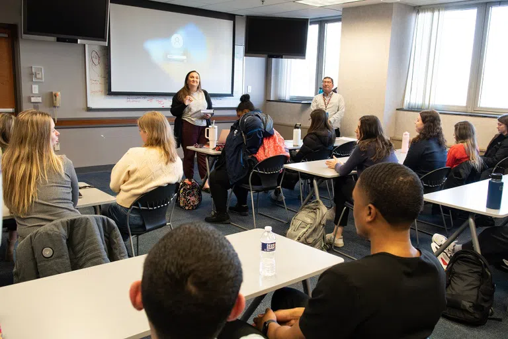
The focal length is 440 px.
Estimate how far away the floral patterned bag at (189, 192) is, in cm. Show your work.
Endpoints: (190, 179), (190, 210)
Actual span ≈ 34.6 cm
Span in the image = 210 - 179 = 31 px
Depth = focal length × actual span / span in the image = 440 × 34.6 / 31 = 491.1 cm
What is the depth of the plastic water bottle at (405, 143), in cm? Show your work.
Endpoints: (406, 131), (404, 153)
Actual span ≈ 25.0 cm
Span in the image = √((406 - 404)² + (153 - 131)²) = 22 px
Depth = focal length × actual span / span in the image = 440 × 25.0 / 22 = 500.0 cm
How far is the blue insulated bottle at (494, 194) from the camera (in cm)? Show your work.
Endpoints: (497, 173), (493, 209)
Actual span ≈ 22.9 cm
Span in the image = √((497 - 493)² + (209 - 173)²) = 36 px
Depth = focal length × actual span / span in the image = 440 × 22.9 / 36 = 279.9 cm
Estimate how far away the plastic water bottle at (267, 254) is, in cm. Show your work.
Endpoints: (268, 225), (267, 277)
Actual span ≈ 20.1 cm
Span in the image = √((268 - 267)² + (277 - 225)²) = 52 px
Depth = focal length × actual span / span in the image = 440 × 20.1 / 52 = 170.1 cm
